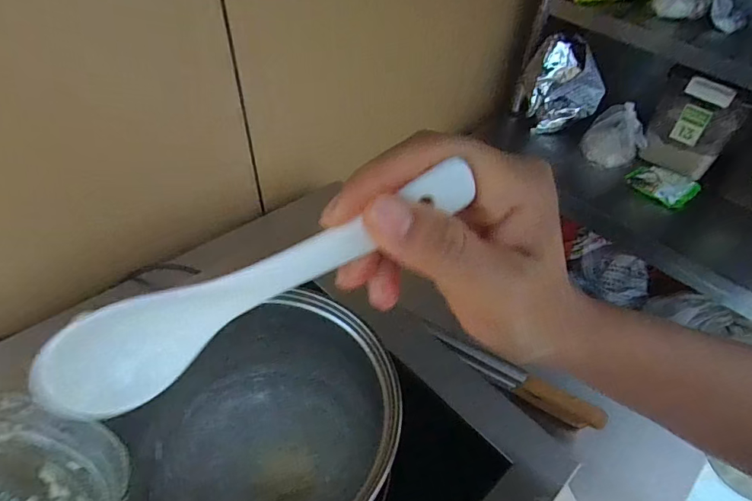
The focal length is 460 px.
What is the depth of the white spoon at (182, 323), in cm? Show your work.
Edges: (34, 400), (473, 178)
True span across the line of sight ≈ 17.4 cm
Span in pixels = √((473 − 34)² + (400 − 178)²) = 492 px
Depth = focal length × true span ÷ span in pixels = 460 × 17.4 ÷ 492 = 16.3 cm
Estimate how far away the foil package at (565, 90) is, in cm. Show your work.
Edges: (560, 33), (560, 130)
True span across the line of sight ≈ 25.1 cm
Span in pixels = 130 − 33 = 97 px
Depth = focal length × true span ÷ span in pixels = 460 × 25.1 ÷ 97 = 119.0 cm
